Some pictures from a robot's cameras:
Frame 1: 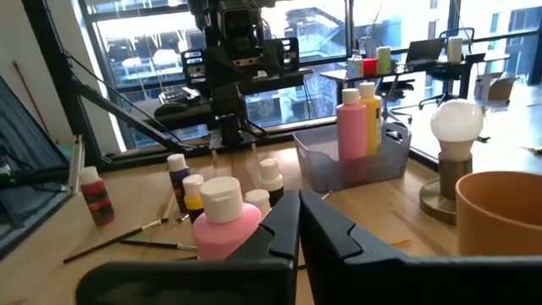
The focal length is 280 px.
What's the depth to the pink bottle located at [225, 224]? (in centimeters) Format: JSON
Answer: {"result_cm": 18}
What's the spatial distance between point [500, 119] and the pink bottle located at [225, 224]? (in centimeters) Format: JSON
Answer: {"result_cm": 398}
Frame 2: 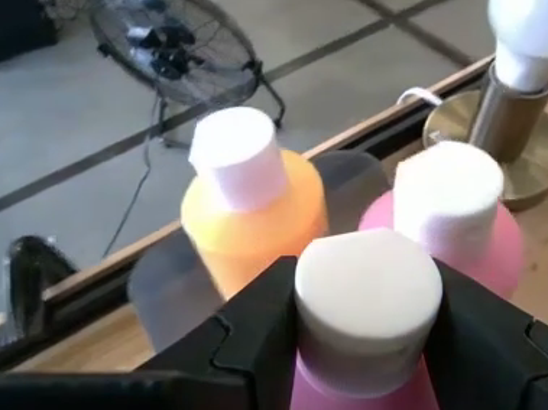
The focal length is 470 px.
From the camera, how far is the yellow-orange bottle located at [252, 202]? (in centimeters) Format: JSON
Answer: {"result_cm": 15}
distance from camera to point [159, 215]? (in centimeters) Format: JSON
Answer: {"result_cm": 153}
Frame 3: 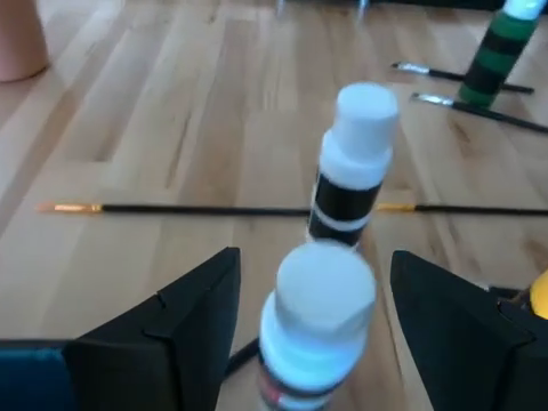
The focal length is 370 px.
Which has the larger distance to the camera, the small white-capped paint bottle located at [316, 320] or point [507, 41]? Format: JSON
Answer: {"result": "point [507, 41]"}
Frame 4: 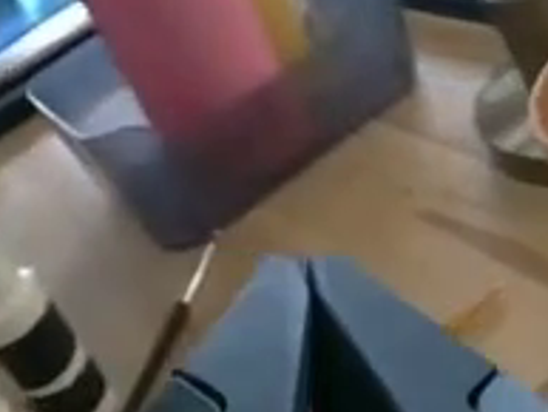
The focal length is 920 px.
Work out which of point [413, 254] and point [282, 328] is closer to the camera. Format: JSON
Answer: {"result": "point [282, 328]"}
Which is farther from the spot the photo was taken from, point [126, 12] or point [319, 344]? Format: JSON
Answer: {"result": "point [126, 12]"}
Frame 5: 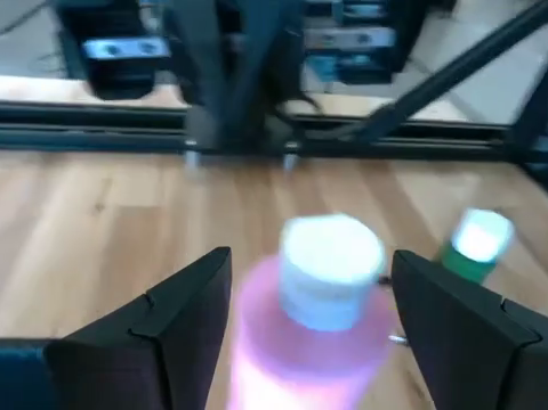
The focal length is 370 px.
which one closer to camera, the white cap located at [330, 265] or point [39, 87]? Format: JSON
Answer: {"result": "white cap located at [330, 265]"}
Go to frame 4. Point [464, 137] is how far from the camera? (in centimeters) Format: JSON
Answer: {"result_cm": 46}
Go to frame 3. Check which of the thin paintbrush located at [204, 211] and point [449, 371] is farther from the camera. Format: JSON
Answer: {"result": "thin paintbrush located at [204, 211]"}
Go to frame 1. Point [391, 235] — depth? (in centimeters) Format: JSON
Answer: {"result_cm": 36}
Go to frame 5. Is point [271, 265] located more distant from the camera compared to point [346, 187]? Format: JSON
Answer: {"result": false}
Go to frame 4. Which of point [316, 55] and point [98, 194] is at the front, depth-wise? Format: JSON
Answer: {"result": "point [316, 55]"}
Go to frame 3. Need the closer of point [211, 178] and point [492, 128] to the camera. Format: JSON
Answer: {"result": "point [211, 178]"}
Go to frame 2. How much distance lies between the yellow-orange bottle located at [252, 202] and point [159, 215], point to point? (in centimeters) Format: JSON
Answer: {"result_cm": 142}
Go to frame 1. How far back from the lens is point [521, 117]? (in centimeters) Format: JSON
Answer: {"result_cm": 315}
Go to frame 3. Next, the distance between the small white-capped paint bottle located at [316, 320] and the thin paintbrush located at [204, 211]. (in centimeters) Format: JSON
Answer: {"result_cm": 16}
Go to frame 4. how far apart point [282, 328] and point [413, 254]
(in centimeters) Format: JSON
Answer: {"result_cm": 33}
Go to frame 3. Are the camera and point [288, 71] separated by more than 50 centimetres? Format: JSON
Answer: {"result": false}
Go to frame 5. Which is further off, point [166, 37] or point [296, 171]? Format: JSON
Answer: {"result": "point [296, 171]"}
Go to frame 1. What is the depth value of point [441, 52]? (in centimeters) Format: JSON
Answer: {"result_cm": 272}
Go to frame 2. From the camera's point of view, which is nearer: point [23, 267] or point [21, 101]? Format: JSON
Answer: {"result": "point [23, 267]"}
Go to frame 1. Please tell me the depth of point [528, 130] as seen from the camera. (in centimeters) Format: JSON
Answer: {"result_cm": 276}
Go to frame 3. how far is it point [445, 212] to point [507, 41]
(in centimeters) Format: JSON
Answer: {"result_cm": 16}
